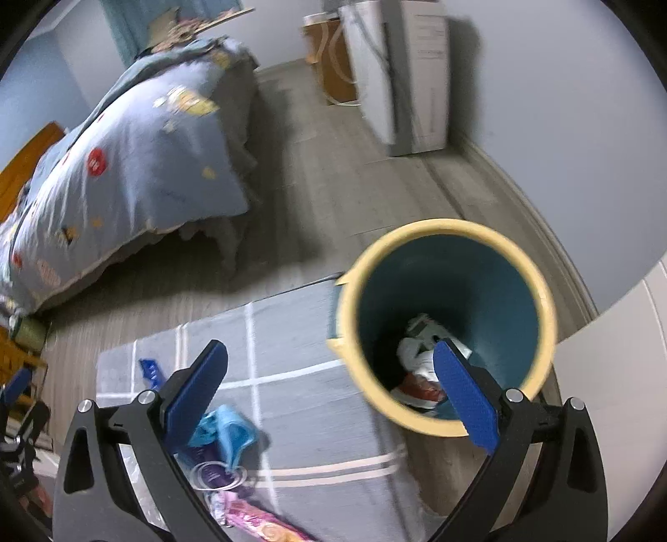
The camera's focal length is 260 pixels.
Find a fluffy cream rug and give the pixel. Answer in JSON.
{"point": null}
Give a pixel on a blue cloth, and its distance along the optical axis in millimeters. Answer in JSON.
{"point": [229, 432], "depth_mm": 219}
